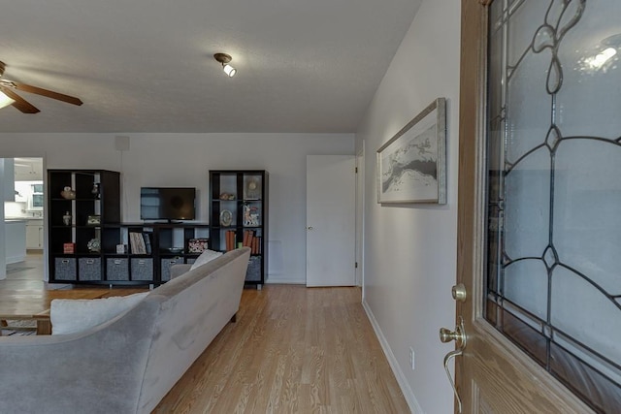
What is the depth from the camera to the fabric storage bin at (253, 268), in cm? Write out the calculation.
Opposite edges: (254, 256), (253, 281)
True size parallel to the image plane: about 38.0 cm
Size in pixels = sqrt((254 - 253)^2 + (281 - 256)^2) = 25 px
Focal length: about 320 px
Distance from the camera = focal length * true size / size in pixels = 320 * 38.0 / 25 = 486.4 cm
